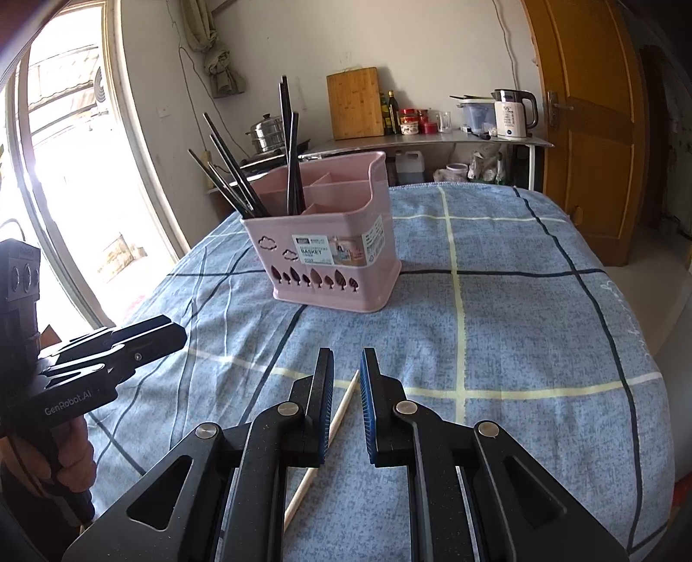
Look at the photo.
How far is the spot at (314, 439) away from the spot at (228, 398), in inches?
7.3 inches
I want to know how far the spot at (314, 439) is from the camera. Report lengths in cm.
6.9 centimeters
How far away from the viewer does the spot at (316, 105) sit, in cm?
134.7 centimeters
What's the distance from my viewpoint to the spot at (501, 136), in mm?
871 millimeters
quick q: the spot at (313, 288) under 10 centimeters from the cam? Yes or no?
No
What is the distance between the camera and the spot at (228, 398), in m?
0.215 meters
